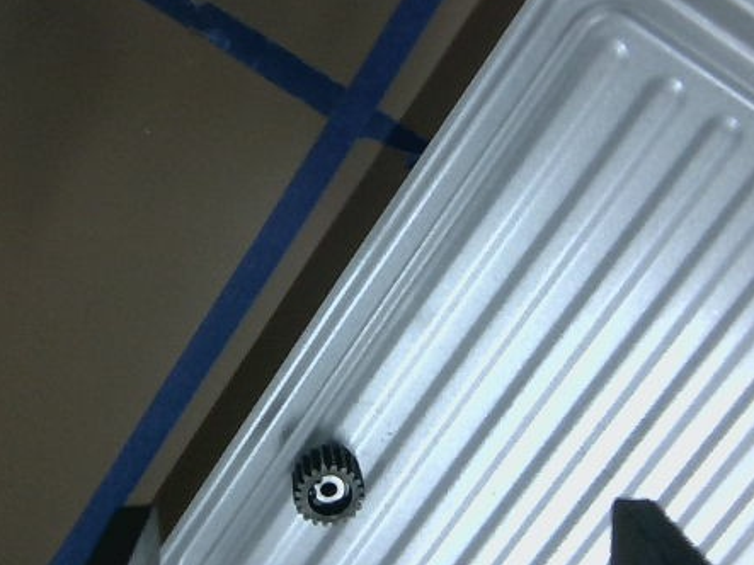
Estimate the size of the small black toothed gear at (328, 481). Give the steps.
Real size ≈ 2.3 cm
Edges: (328, 443), (328, 523)
Size in the image = 523 - 443 = 80 px
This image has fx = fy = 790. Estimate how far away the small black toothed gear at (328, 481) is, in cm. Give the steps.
Depth = focal length * real size / size in the image = 790 * 2.3 / 80 = 22.7 cm
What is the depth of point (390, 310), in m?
0.236
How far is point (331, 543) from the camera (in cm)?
25.1
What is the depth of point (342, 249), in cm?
23.5
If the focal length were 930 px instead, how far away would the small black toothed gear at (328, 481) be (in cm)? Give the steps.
Depth = focal length * real size / size in the image = 930 * 2.3 / 80 = 26.7 cm
